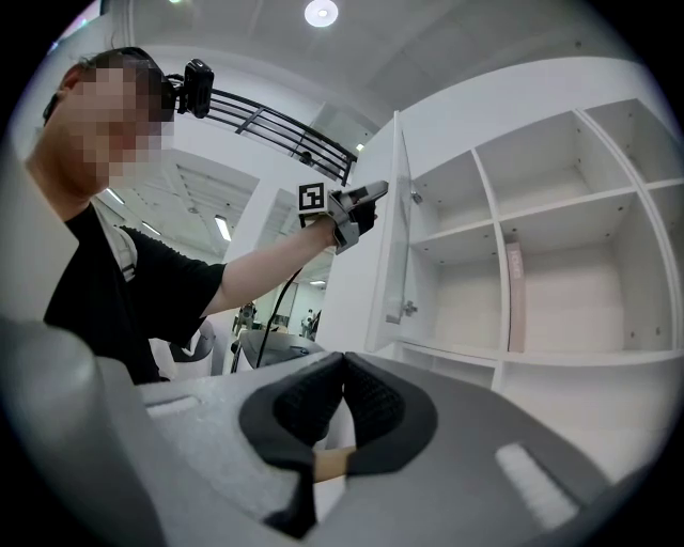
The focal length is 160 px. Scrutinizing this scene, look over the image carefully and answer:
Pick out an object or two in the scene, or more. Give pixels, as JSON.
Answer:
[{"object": "door", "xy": [379, 235]}]

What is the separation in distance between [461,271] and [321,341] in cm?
121.5

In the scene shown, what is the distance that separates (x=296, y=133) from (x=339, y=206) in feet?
8.09

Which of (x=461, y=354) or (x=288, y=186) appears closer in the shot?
(x=461, y=354)

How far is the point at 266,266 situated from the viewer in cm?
31.4

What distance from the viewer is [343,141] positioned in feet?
11.13

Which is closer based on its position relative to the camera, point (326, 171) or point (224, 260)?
point (224, 260)

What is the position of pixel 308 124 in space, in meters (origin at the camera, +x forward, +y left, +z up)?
(2.332, 0.638, 2.740)

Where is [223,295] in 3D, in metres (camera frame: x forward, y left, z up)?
(0.298, 0.255, -0.050)

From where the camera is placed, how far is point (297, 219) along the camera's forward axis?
2143mm

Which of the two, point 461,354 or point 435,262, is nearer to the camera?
point 461,354

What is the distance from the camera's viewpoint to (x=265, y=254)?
31.7 cm

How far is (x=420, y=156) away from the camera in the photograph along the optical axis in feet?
3.13

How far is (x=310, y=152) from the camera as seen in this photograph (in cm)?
193.1

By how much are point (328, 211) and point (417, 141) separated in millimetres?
1354

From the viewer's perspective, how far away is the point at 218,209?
8.089 ft

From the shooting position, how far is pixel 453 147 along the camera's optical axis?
713 mm

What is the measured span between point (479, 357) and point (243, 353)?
0.93 metres
